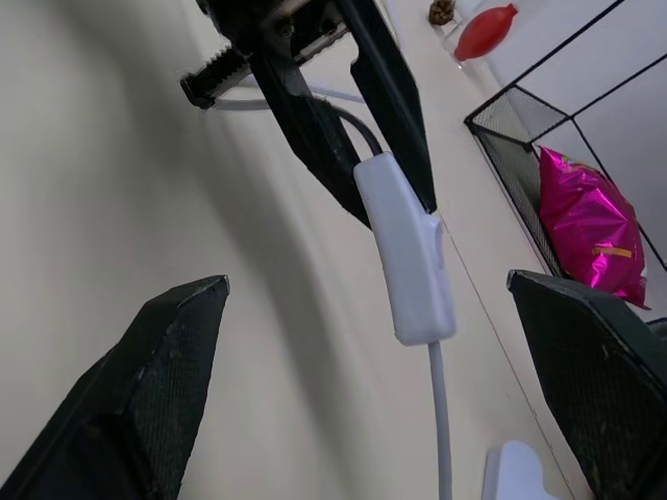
[request] The point at (582,430) vs the point at (141,123): is the first one nearer the camera? Format: JSON
[reply] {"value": true}
[request] camera-to-point at (134,68) minus camera-to-point at (359,76), in centimeters? Format: JSON
[reply] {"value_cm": 6.6}
[request] So how far away from us is the point at (221,220) in this picture, in centimeters? Format: JSON
[reply] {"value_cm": 19.1}
[request] Depth of the point at (211,85) from the viewer, in centimeters? Format: JSON
[reply] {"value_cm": 15.7}
[request] So how far away from us is the point at (208,170) in this picture, in centimeters? Format: JSON
[reply] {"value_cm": 20.0}
